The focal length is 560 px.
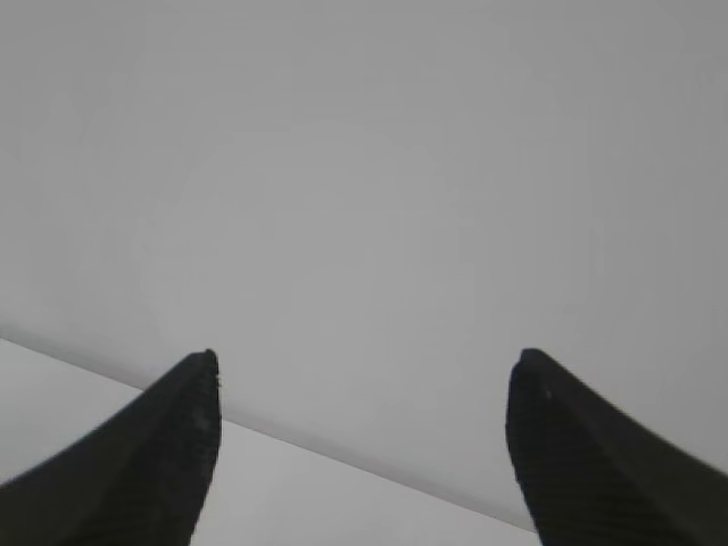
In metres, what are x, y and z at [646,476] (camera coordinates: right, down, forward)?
(0.037, 0.029, 0.074)

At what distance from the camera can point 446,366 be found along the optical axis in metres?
0.484

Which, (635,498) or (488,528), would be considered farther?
(488,528)

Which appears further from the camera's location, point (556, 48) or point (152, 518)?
point (556, 48)

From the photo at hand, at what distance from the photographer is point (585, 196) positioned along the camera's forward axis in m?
0.396

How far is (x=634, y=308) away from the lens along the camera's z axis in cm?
42.1

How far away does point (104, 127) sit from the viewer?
46.4cm

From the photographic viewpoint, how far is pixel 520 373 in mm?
112

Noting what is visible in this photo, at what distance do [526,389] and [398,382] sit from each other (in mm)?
405

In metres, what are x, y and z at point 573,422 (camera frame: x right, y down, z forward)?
(0.033, 0.027, 0.089)

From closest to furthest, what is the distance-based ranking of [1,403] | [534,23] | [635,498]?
[635,498], [534,23], [1,403]

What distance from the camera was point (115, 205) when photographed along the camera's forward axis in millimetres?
494

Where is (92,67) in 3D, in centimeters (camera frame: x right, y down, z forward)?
(-21.6, -14.6, 44.3)

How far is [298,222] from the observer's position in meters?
0.458

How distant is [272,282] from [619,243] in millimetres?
280

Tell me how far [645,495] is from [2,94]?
55.2 centimetres

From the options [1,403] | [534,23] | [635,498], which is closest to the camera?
[635,498]

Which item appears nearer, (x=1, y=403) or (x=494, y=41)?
(x=494, y=41)

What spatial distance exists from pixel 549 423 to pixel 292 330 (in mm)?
423

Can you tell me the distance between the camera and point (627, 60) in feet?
1.175

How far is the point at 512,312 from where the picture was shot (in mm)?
446

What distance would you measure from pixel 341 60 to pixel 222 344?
0.288m

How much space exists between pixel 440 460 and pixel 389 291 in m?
0.182
